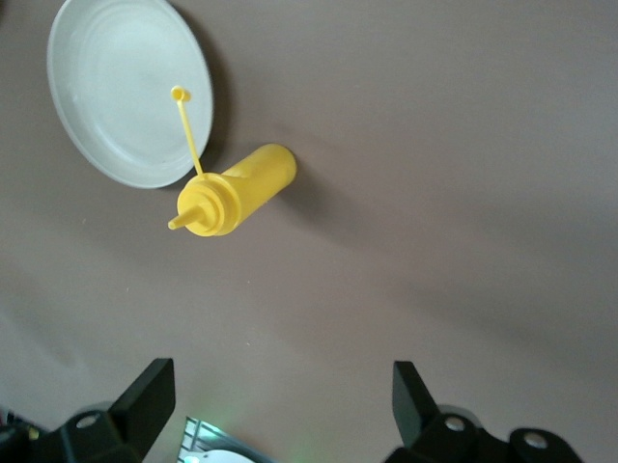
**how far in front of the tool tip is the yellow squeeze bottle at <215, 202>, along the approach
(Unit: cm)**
I'd say 9.0 cm.

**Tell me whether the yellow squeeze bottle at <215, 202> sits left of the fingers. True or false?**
True

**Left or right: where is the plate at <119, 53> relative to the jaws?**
The plate at <119, 53>? left.

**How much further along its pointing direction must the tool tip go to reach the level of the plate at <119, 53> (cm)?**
26.1 cm or so.

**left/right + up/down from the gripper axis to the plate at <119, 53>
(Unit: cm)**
The sideways and vertical offset from the gripper's axis to the plate at <119, 53> is 19.2 cm to the left and 22.4 cm up.

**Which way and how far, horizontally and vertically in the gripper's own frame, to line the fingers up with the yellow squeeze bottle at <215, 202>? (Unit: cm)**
It's 5.1 cm to the left and 7.0 cm up in the gripper's frame.

